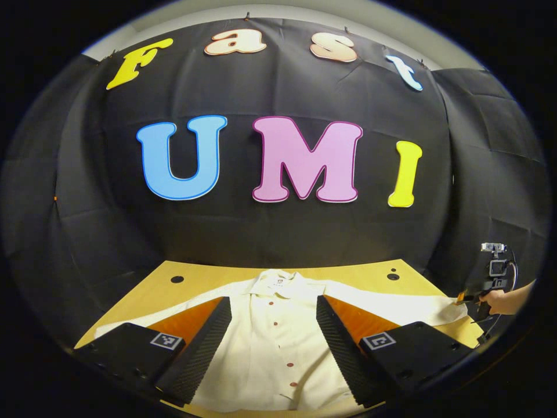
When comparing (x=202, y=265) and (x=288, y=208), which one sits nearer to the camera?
(x=288, y=208)

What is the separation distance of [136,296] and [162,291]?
0.352 ft

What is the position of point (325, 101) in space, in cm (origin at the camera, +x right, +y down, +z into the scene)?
(15.7, -40.1, 50.0)

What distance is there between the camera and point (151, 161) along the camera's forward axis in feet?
1.69

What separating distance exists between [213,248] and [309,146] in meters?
0.53

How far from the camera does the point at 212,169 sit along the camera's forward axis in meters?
0.55

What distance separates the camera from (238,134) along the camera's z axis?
0.52m

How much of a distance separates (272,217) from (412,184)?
1.886 ft

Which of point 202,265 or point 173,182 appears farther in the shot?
point 202,265

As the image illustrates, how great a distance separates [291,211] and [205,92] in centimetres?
55.3

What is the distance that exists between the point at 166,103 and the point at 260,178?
0.47 m

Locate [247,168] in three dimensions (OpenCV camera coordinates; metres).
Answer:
(-0.096, -0.143, 0.558)

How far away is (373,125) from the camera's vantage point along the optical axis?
1.735 feet

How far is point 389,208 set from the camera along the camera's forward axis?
62.6 centimetres

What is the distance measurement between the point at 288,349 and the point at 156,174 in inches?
27.64

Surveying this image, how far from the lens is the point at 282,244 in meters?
0.66

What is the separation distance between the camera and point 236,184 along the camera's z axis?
572 millimetres

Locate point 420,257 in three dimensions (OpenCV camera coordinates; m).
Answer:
(0.741, 0.279, 0.723)

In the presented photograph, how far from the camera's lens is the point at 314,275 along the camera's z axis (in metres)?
0.66

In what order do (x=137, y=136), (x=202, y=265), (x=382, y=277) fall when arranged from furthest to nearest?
(x=202, y=265), (x=382, y=277), (x=137, y=136)

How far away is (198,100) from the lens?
0.47 metres

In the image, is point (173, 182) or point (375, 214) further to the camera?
point (375, 214)

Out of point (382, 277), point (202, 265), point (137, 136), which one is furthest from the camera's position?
point (202, 265)
